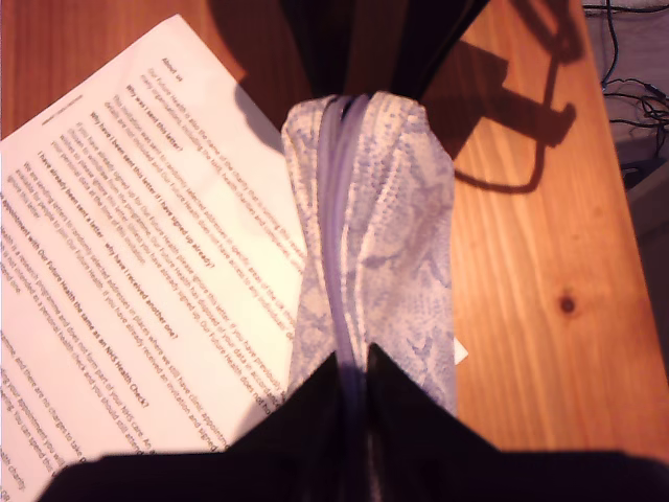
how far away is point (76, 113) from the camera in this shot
about 0.225 m

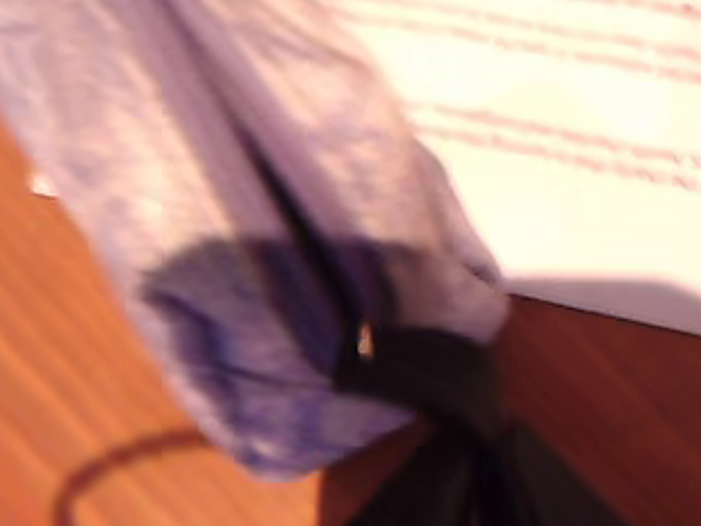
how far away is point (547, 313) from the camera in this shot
about 0.192 m

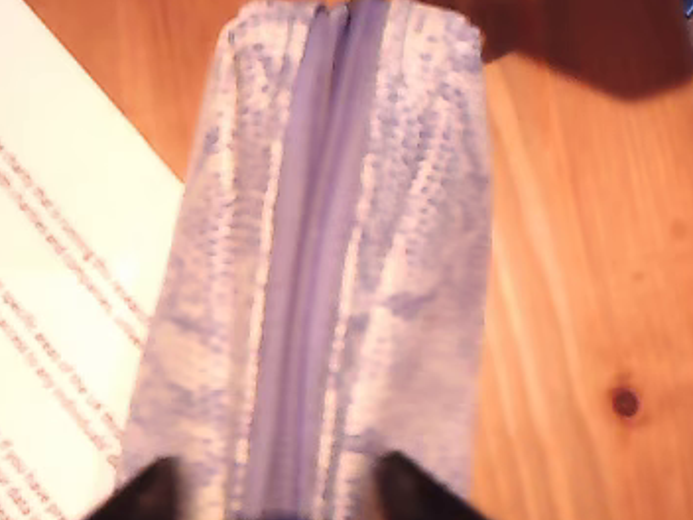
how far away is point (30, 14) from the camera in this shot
about 0.220 m

